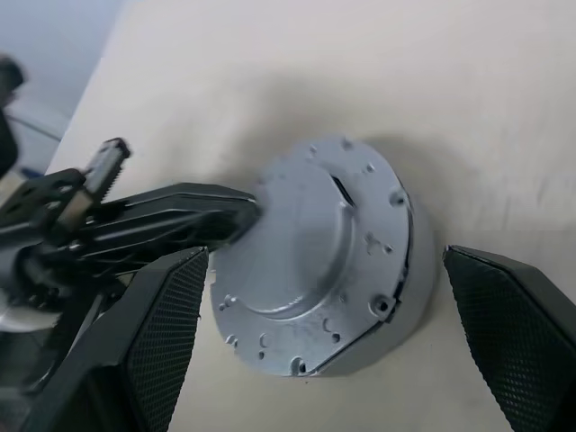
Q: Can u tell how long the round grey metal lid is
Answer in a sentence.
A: Taking its longest dimension, the round grey metal lid measures about 92 millimeters.
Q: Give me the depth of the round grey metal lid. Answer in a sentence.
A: Along the camera's viewing axis, the round grey metal lid is 122 millimeters out.
